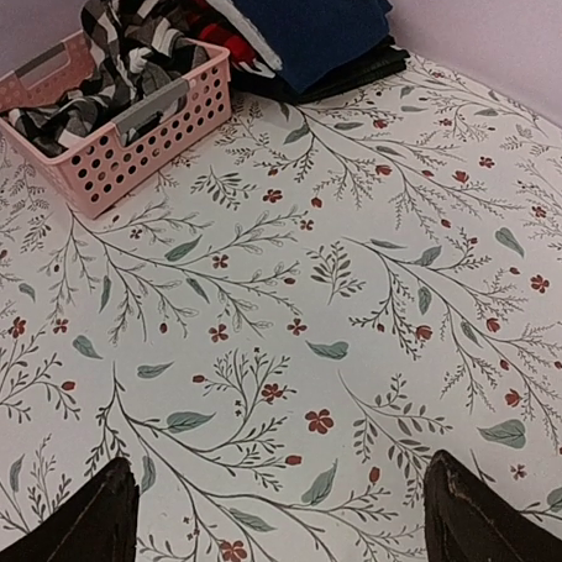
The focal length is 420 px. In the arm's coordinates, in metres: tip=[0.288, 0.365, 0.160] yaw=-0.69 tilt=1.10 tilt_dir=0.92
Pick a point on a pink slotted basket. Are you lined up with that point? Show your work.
Pink slotted basket: at (96, 172)
Going straight down, the gripper lands at: (303, 513)
Gap right in the image: about -0.163 m
Gap up in the image: about 0.259 m
Image right, in the arm's axes = (cos(yaw), sin(yaw)) = (cos(-0.69), sin(-0.69)) = (0.771, -0.637)
Image up, in the arm's axes = (-sin(yaw), cos(yaw)) = (0.637, 0.771)
Move = gap right * image right + gap up * image up = -0.163 * (0.771, -0.637) + 0.259 * (0.637, 0.771) = (0.039, 0.304) m
Goal = tip + move = (0.288, 0.365) + (0.039, 0.304) = (0.327, 0.669) m
Length of the move = sqrt(0.039^2 + 0.304^2) = 0.306 m
Lined up (within 0.02 m)? 0.306 >= 0.02, so no
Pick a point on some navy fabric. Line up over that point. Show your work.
Navy fabric: at (319, 17)
Going straight down, the gripper lands at: (303, 513)
Gap right in the image: about 0.047 m
Gap up in the image: about 0.413 m
Image right, in the arm's axes = (cos(yaw), sin(yaw)) = (cos(-0.69), sin(-0.69)) = (0.771, -0.637)
Image up, in the arm's axes = (-sin(yaw), cos(yaw)) = (0.637, 0.771)
Move = gap right * image right + gap up * image up = 0.047 * (0.771, -0.637) + 0.413 * (0.637, 0.771) = (0.299, 0.288) m
Goal = tip + move = (0.288, 0.365) + (0.299, 0.288) = (0.587, 0.653) m
Length of the move = sqrt(0.299^2 + 0.288^2) = 0.415 m
Lined up already (within 0.02 m)? 0.415 >= 0.02, so no
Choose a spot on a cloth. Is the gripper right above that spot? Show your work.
Cloth: at (141, 52)
Going straight down, the gripper lands at: (303, 513)
Gap right in the image: about -0.132 m
Gap up in the image: about 0.378 m
Image right, in the arm's axes = (cos(yaw), sin(yaw)) = (cos(-0.69), sin(-0.69)) = (0.771, -0.637)
Image up, in the arm's axes = (-sin(yaw), cos(yaw)) = (0.637, 0.771)
Move = gap right * image right + gap up * image up = -0.132 * (0.771, -0.637) + 0.378 * (0.637, 0.771) = (0.139, 0.376) m
Goal = tip + move = (0.288, 0.365) + (0.139, 0.376) = (0.427, 0.741) m
Length of the move = sqrt(0.139^2 + 0.376^2) = 0.401 m
Lined up (within 0.02 m)? 0.401 >= 0.02, so no
